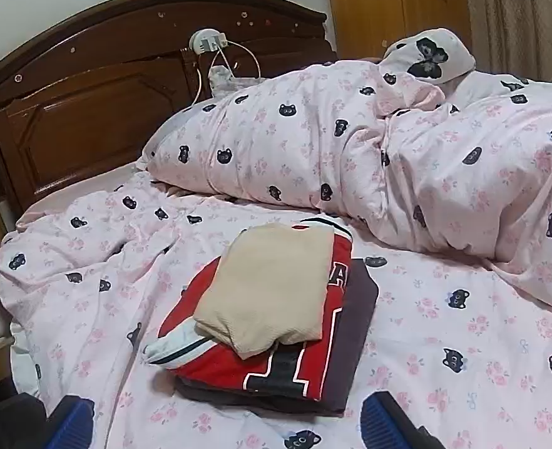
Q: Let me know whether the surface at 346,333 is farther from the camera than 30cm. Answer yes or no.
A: yes
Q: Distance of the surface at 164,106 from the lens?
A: 124.7cm
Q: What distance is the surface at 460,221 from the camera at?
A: 48.1cm
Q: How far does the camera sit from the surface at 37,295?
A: 49.3cm
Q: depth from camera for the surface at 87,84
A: 108.3cm
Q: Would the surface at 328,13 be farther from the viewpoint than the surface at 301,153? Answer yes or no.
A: yes
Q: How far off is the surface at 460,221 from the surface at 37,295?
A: 61.7cm
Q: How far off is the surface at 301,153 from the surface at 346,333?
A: 39.6cm
